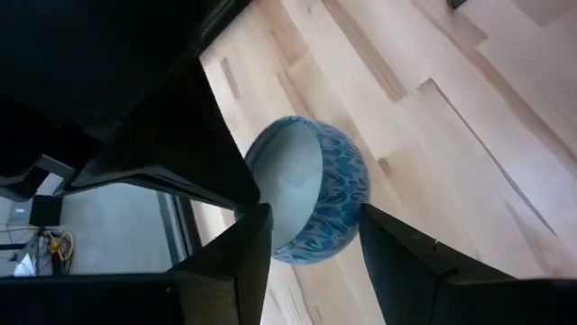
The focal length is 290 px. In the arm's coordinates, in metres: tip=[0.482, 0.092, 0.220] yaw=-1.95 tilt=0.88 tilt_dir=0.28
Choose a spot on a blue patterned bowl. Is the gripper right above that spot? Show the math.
Blue patterned bowl: at (303, 158)
Where the gripper would land: (318, 216)
Gap right in the picture ≈ -0.005 m
Gap up in the picture ≈ 0.024 m
Picture right, in the arm's axes = (cos(yaw), sin(yaw)) = (cos(-1.95), sin(-1.95)) = (-0.370, -0.929)
Picture up, in the arm's axes = (-sin(yaw), cos(yaw)) = (0.929, -0.370)
Move = gap right · picture right + gap up · picture up = -0.005 · (-0.370, -0.929) + 0.024 · (0.929, -0.370) = (0.024, -0.004) m
Target = tip + move = (0.482, 0.092) + (0.024, -0.004) = (0.506, 0.088) m
Distance to move = √(0.024² + (-0.004)²) = 0.024 m
Lined up (within 0.02 m)? 0.024 ≥ 0.02, so no
